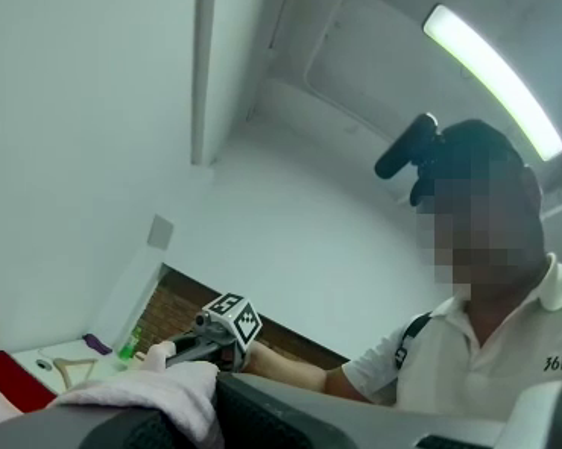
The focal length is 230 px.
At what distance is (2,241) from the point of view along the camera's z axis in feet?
0.935

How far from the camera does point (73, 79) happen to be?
0.360 m

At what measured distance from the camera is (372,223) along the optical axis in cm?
215.2

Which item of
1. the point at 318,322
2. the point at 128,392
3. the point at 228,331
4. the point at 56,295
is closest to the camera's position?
the point at 128,392

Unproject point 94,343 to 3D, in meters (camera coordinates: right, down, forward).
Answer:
(-0.937, 0.613, 0.821)

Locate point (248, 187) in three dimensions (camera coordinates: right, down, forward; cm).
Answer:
(-24.4, -29.2, 180.0)

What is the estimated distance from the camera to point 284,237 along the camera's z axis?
175.7 centimetres

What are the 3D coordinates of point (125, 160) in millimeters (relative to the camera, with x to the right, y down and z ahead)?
(-564, -270, 734)

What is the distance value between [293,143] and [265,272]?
1.243 m

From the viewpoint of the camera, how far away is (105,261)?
2.849 ft

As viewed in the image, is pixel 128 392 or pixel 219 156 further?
pixel 219 156

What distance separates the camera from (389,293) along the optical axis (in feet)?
6.404

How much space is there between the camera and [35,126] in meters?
0.307

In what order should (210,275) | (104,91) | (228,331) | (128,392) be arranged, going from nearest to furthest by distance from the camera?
(128,392) < (228,331) < (104,91) < (210,275)

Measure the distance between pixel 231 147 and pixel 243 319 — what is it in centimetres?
177.6

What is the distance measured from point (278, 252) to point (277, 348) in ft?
2.333

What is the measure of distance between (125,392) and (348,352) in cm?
190.8

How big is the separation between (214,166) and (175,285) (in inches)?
38.59

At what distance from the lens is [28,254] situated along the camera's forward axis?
380 mm

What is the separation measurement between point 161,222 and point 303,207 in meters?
1.105

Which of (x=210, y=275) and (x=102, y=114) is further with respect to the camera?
(x=210, y=275)

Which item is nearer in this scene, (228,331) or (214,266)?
(228,331)

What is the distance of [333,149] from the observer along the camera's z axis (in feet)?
7.375
